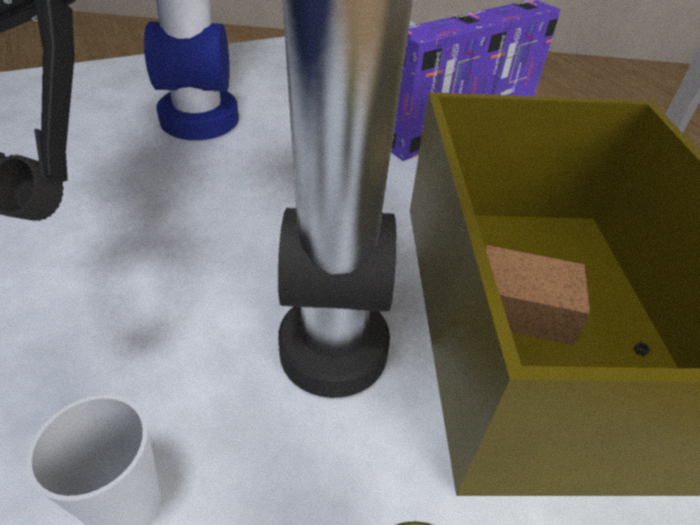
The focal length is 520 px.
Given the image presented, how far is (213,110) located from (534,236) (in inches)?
20.19

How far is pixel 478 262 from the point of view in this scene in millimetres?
383

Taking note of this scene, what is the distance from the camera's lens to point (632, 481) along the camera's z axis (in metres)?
0.415

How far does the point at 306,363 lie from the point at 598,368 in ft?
0.814

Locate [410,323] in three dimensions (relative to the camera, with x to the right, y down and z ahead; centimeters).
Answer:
(6.6, 6.6, 55.9)

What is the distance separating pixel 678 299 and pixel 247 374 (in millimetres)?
444

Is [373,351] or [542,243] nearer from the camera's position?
[373,351]

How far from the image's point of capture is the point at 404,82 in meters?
0.719

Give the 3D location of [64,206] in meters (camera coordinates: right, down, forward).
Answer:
(-0.372, -0.073, 0.674)

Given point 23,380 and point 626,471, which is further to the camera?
point 23,380

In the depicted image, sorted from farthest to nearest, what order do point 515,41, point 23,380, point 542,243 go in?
1. point 515,41
2. point 542,243
3. point 23,380

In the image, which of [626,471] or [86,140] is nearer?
[626,471]

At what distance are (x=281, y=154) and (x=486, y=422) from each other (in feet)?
1.805

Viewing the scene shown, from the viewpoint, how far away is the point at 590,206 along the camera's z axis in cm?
69.0

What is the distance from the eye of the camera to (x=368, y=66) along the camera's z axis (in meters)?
0.250

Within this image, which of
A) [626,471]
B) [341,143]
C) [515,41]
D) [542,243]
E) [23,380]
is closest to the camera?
[341,143]

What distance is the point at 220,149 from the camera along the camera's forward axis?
2.595 feet

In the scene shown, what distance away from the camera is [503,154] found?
63.2 centimetres

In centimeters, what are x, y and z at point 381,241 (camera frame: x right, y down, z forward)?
(2.4, -1.7, 40.0)

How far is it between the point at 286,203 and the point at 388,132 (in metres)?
0.416

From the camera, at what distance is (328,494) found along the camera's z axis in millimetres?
423

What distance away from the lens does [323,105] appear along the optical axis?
27.0 cm

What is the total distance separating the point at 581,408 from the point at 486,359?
0.066m
